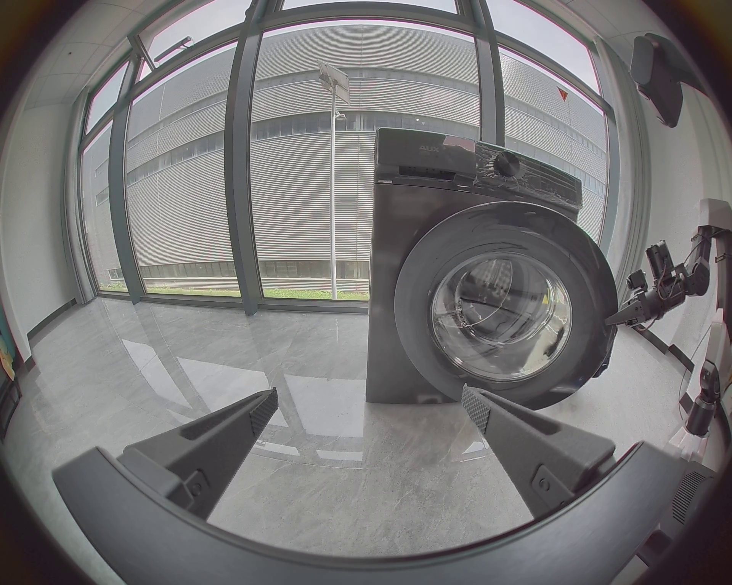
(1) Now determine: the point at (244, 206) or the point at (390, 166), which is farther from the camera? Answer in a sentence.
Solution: The point at (244, 206) is further away.
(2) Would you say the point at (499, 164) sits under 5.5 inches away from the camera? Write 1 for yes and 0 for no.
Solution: 0
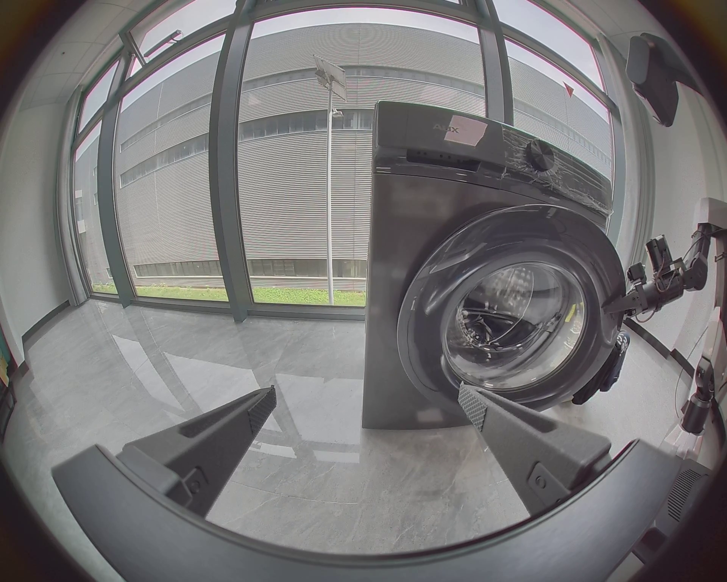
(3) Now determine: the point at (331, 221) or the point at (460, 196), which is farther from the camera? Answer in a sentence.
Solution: The point at (331, 221) is further away.
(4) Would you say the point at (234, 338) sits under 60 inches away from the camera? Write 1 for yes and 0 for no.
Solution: 1
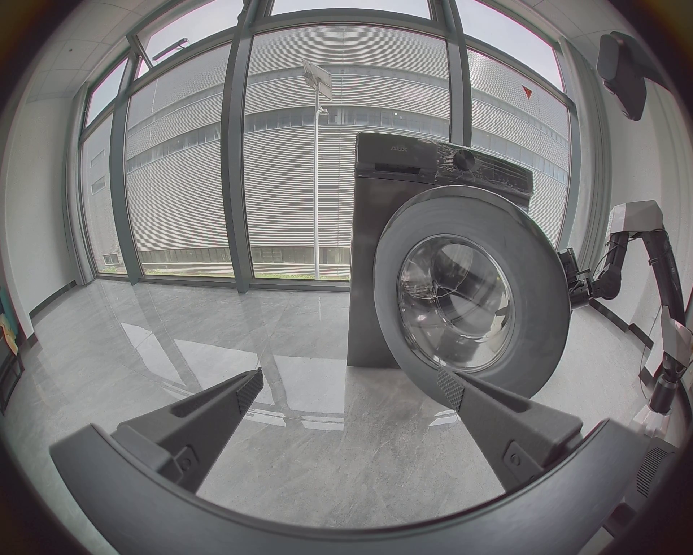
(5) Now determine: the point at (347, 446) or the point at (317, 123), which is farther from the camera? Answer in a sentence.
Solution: The point at (317, 123) is further away.
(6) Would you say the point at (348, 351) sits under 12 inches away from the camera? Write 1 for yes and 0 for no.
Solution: 0
